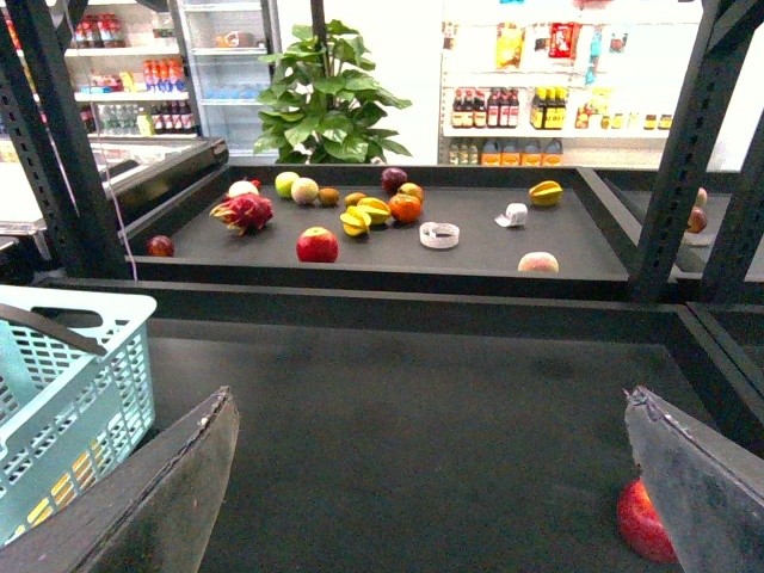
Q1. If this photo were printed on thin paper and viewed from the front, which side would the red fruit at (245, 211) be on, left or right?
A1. Left.

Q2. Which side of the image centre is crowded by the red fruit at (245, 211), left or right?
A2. Left.

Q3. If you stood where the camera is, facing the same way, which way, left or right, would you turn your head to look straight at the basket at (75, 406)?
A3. Left.

